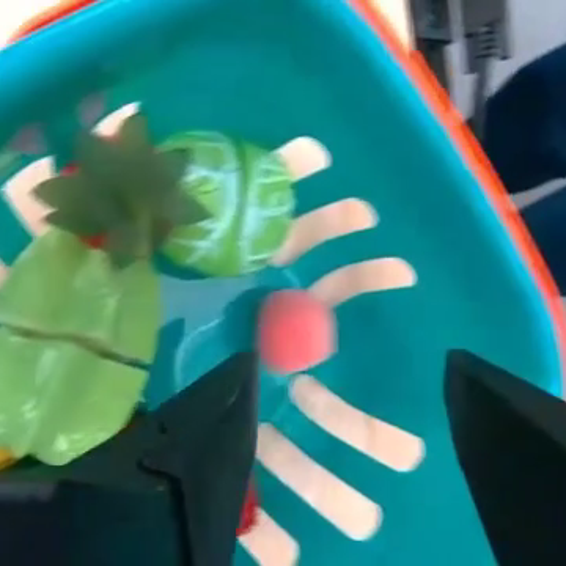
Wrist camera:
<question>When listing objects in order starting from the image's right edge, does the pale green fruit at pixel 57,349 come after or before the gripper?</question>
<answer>after</answer>
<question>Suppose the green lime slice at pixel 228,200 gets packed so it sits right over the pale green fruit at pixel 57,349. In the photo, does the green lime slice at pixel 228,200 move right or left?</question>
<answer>left</answer>
